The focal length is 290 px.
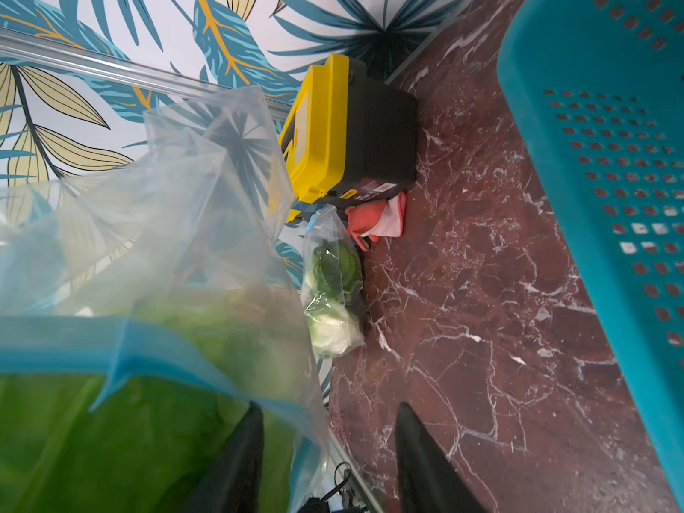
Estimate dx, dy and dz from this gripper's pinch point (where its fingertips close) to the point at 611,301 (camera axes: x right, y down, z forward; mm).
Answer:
(134, -29, 50)

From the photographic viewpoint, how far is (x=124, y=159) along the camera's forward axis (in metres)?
0.610

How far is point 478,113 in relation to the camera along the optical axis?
1.183ft

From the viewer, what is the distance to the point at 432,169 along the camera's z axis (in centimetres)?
43.0

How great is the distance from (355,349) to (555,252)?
0.425 m

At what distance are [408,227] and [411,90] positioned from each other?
0.715ft

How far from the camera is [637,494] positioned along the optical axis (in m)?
0.215

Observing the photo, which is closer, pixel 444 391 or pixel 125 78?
pixel 444 391

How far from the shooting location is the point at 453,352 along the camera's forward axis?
372 millimetres

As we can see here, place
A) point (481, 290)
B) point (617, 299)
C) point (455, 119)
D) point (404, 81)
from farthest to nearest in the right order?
point (404, 81), point (455, 119), point (481, 290), point (617, 299)

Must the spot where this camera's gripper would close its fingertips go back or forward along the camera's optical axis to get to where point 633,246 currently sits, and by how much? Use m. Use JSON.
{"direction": "forward", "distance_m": 0.059}

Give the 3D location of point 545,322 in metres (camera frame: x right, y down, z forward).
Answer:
(0.186, 0.056, 0.276)

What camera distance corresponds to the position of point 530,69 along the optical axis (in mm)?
197

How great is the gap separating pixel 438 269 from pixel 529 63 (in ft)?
0.815

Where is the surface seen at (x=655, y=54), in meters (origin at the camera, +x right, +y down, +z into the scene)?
(0.203, -0.122, 0.196)

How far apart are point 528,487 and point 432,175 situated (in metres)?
0.348

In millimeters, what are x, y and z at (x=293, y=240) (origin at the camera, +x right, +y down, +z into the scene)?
(-131, -41, 769)

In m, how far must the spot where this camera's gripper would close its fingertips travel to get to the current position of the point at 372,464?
0.523

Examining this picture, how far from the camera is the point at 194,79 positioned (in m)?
0.644

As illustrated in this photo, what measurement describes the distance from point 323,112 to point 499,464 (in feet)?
1.427

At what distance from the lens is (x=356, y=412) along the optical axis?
1.935 ft

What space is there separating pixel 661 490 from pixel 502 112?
0.322 metres

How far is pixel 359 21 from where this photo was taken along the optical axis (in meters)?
0.471

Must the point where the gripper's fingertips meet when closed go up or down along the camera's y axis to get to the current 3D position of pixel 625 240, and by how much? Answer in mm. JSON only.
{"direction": "up", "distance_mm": 57}

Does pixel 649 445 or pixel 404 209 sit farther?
pixel 404 209

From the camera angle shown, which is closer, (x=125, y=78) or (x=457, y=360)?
(x=457, y=360)

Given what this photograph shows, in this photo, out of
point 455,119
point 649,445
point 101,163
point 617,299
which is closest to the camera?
point 617,299
